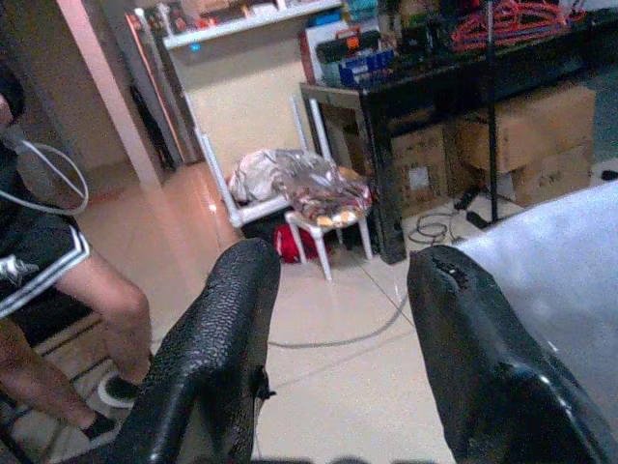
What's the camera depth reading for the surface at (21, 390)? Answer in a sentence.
The camera sees the surface at (21, 390) at a depth of 0.96m.
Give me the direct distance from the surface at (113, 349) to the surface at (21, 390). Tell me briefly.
The surface at (113, 349) and the surface at (21, 390) are 0.24m apart.
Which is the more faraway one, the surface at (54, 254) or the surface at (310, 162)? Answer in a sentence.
Of the surface at (54, 254) and the surface at (310, 162), the camera is farther from the surface at (310, 162).
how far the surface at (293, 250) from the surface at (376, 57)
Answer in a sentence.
The vector from the surface at (293, 250) to the surface at (376, 57) has a length of 0.85m.
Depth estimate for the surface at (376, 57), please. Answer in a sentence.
The z-distance from the camera to the surface at (376, 57) is 1.57m.
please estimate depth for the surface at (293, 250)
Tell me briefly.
The surface at (293, 250) appears at a camera distance of 1.67m.
